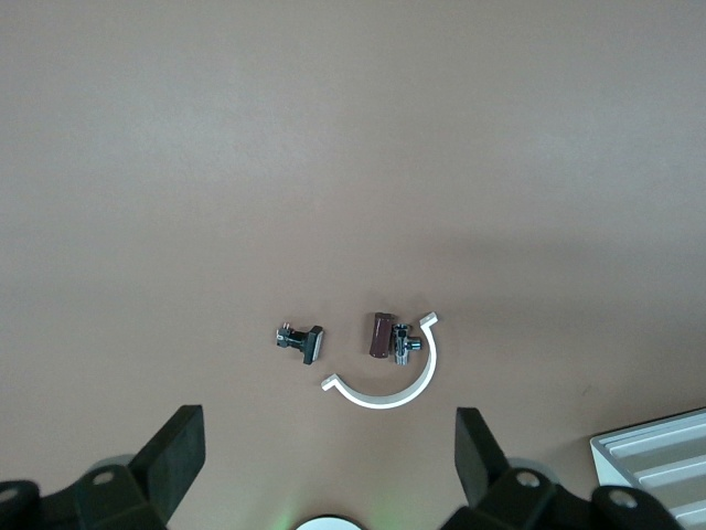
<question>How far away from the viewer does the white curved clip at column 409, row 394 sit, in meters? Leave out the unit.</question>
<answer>0.636</answer>
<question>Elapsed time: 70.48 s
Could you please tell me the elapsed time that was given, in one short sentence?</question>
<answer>The elapsed time is 70.48 s.</answer>
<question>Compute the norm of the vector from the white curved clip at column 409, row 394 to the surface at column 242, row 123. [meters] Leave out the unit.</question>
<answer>0.453</answer>
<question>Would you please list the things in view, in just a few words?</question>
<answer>White curved piece, small dark parts, black gripper fingers, ridged pale object, white rounded object</answer>
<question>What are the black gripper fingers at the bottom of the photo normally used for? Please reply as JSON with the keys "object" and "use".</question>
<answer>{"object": "gripper fingers", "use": "grasping and holding objects"}</answer>
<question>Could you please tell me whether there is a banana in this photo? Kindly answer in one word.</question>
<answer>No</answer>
